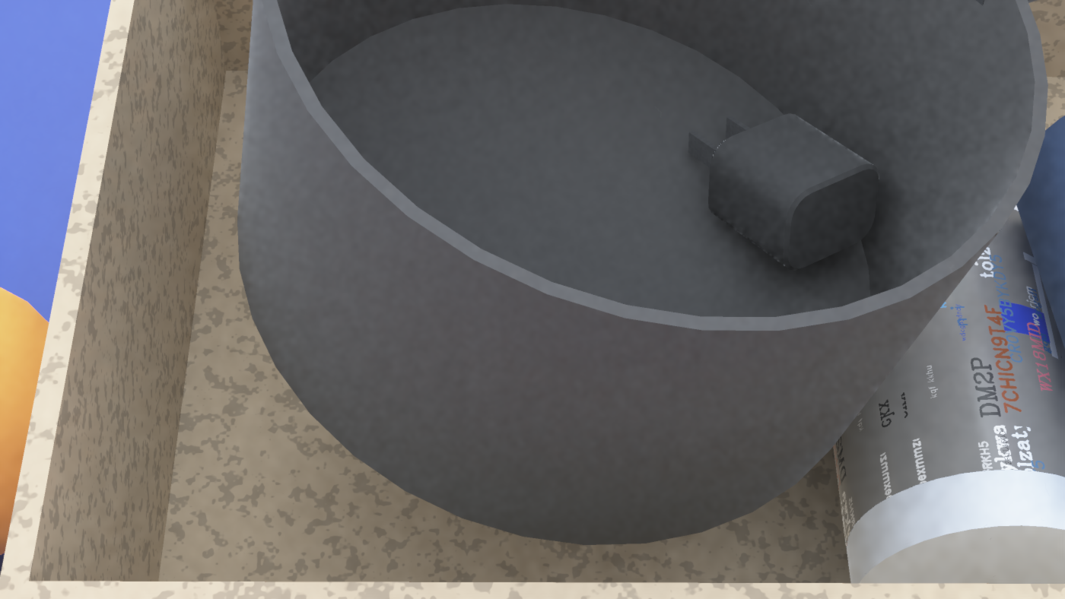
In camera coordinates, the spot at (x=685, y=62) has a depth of 49.1 cm.
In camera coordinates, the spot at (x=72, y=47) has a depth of 59.5 cm.
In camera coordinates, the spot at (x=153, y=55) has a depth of 46.3 cm.
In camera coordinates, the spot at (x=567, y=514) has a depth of 39.3 cm.
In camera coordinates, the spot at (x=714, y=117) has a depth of 48.2 cm.
